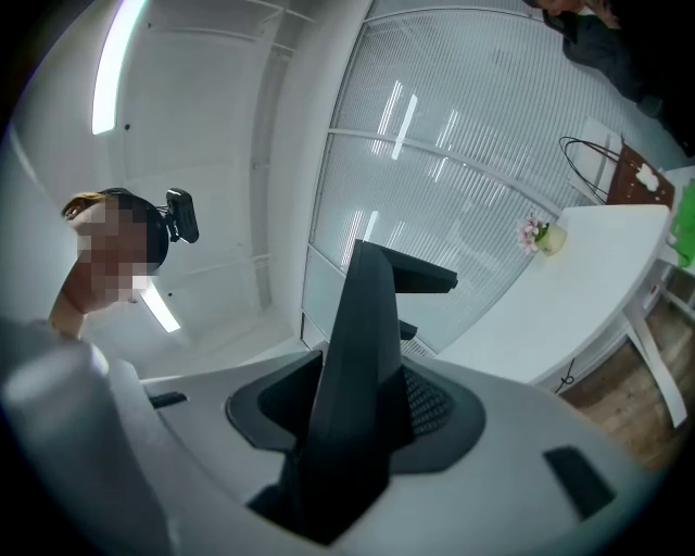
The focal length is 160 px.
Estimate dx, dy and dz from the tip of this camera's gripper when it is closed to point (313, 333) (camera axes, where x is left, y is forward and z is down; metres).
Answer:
(0.598, 2.370, 0.909)

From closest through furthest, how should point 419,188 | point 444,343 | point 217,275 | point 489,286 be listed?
point 489,286
point 419,188
point 444,343
point 217,275

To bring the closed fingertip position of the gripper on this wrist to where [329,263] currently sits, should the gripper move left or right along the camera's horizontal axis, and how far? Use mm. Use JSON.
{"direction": "left", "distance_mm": 201}

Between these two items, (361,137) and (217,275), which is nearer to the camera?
(361,137)

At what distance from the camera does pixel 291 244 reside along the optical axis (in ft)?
6.45

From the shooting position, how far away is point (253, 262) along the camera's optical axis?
2.47 meters

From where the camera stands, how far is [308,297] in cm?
205.9

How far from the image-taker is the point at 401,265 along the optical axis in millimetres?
156

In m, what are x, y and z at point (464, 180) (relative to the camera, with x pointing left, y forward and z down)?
(-0.564, 0.665, -0.464)

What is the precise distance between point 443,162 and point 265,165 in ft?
7.07

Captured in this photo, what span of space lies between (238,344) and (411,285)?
3.57m

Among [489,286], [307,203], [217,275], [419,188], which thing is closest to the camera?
[489,286]

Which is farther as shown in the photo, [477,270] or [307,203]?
[307,203]

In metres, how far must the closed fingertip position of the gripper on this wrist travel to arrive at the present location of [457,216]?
0.92

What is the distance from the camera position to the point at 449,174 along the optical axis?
2.310 ft

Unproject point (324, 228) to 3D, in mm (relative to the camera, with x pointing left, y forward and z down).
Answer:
(258, 1505, -421)

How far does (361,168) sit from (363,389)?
1274 mm

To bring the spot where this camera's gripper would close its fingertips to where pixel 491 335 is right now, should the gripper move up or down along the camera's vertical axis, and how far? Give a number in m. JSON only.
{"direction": "down", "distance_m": 0.288}

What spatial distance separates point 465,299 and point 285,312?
2.88 m

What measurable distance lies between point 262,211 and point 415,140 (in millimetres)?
2232

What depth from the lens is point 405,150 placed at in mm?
805

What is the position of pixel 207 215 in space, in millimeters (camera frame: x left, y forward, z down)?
(1795, 1607, -722)

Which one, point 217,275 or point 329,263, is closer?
point 329,263

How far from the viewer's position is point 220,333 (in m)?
2.61

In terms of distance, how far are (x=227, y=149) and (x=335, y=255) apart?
1.77m

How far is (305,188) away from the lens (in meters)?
1.47

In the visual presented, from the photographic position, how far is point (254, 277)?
2622 millimetres
